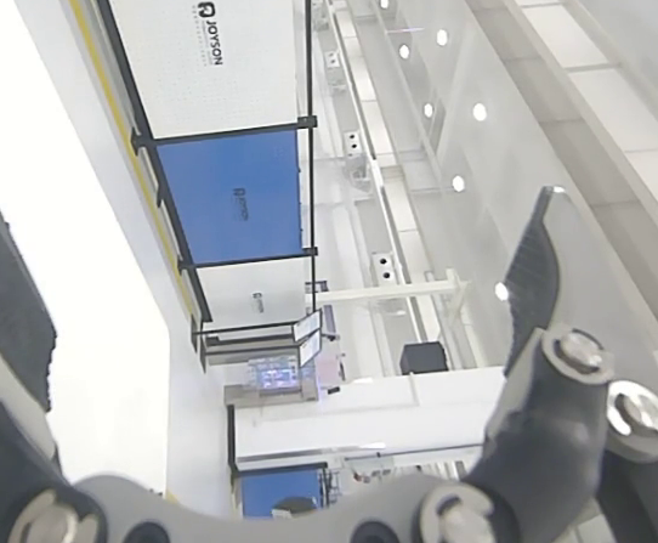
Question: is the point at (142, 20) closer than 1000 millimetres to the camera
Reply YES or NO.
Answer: NO.

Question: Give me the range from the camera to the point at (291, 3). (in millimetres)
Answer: 2360 millimetres.

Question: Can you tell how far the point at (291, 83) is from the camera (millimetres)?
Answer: 2695 millimetres.

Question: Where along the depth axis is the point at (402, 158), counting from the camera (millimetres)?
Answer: 8496 millimetres.

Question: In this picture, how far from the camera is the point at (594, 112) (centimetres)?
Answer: 609.3 centimetres.

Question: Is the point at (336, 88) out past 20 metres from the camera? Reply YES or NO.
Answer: NO.

